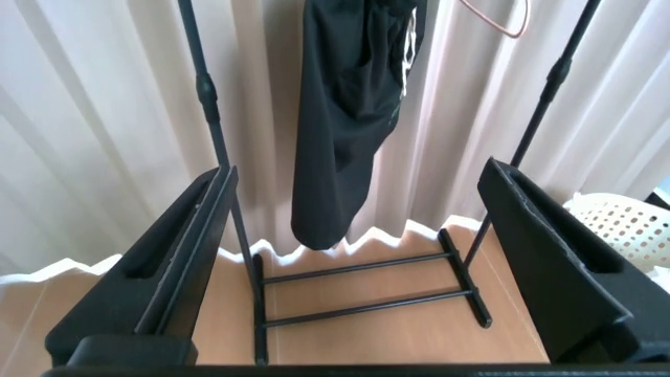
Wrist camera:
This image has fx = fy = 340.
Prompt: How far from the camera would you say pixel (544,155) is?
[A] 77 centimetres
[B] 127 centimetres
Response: B

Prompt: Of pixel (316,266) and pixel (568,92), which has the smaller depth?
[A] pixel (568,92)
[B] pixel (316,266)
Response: A

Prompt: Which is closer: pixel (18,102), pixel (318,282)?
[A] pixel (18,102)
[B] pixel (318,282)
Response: A

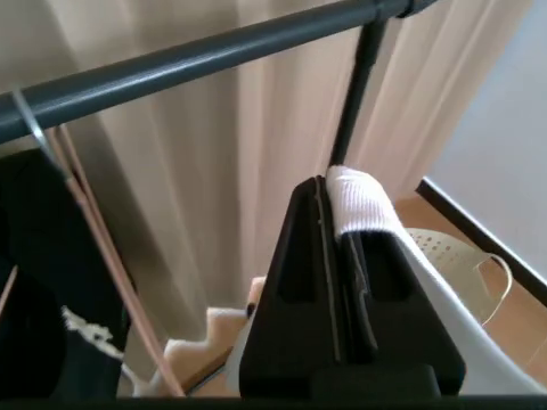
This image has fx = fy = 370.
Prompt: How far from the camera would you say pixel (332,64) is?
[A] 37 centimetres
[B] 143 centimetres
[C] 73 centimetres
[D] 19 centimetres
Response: C

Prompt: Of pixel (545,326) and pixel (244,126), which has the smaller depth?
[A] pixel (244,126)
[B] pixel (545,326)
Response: A

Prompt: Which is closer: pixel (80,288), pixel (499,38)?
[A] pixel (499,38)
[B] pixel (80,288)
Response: B

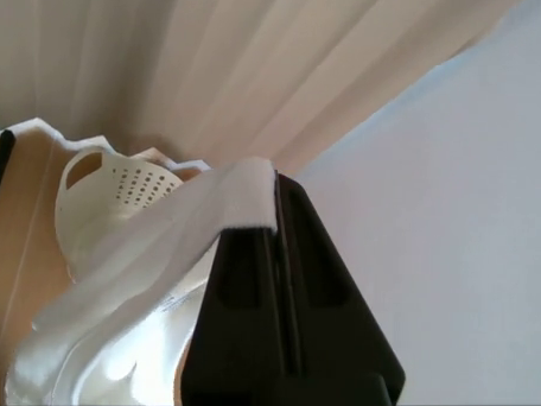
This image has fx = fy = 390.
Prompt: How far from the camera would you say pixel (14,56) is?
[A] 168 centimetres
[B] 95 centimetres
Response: B

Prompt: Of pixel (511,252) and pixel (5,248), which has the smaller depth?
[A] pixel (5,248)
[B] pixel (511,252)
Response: B

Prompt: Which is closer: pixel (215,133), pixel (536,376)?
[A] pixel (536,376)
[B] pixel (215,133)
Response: A

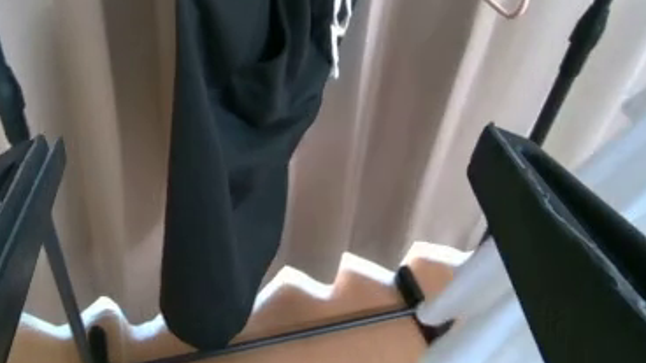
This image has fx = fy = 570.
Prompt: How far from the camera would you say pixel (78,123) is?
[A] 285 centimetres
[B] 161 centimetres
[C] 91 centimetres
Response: C

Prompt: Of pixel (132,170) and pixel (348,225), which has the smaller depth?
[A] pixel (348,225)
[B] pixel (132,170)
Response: B

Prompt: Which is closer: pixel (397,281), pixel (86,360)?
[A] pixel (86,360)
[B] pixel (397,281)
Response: A

